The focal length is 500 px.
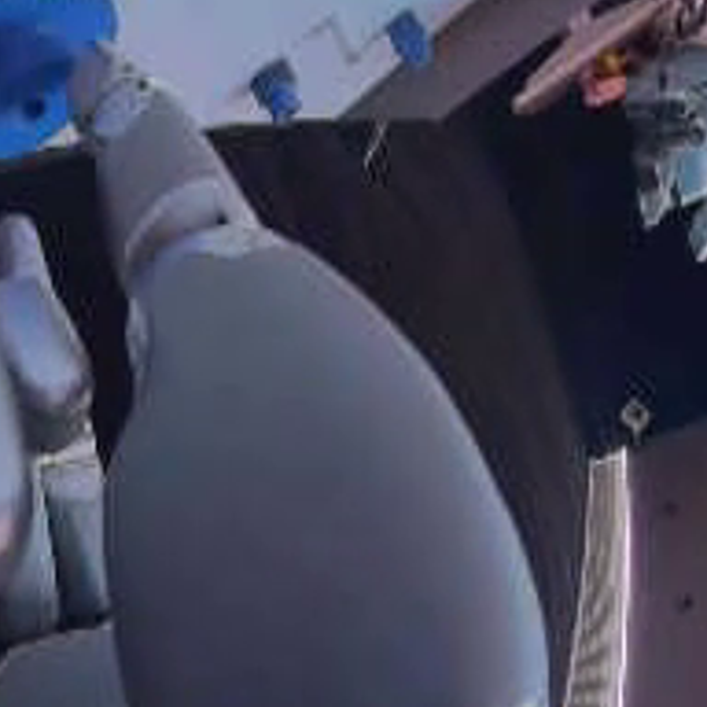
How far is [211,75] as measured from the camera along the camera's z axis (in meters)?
0.191

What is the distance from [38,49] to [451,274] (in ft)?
4.820

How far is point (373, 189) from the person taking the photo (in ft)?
4.099

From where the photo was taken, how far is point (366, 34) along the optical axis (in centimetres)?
26.5

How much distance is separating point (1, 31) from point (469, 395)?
4.375ft

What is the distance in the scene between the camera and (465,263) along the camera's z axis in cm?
166.7

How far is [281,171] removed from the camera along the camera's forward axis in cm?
92.8

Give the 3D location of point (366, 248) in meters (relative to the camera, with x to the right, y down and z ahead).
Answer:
(0.032, -0.181, 1.105)

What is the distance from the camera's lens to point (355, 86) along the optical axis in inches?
13.01

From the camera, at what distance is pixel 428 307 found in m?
1.292

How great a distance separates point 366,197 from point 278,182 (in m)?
0.343

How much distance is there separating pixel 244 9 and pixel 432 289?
1.217 metres

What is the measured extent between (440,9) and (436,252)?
1187 mm

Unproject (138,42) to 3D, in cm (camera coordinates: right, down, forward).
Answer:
(-6.4, -8.2, 13.6)

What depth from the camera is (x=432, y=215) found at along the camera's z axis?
1545 mm

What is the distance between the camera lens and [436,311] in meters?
1.325

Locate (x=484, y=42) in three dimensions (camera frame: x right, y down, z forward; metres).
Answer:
(0.138, -0.225, 0.444)
